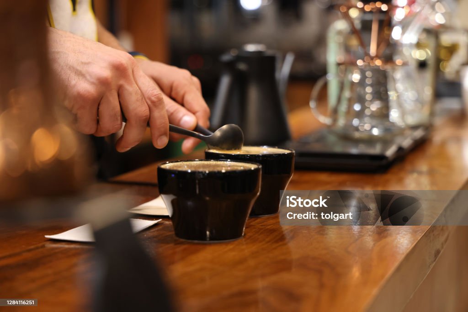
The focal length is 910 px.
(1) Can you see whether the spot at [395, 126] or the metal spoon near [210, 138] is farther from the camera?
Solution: The spot at [395, 126]
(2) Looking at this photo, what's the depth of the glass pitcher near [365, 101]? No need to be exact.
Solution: Approx. 132 centimeters
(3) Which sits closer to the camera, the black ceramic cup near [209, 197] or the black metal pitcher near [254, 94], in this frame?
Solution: The black ceramic cup
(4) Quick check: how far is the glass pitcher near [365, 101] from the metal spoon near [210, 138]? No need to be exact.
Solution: Approx. 44 centimeters
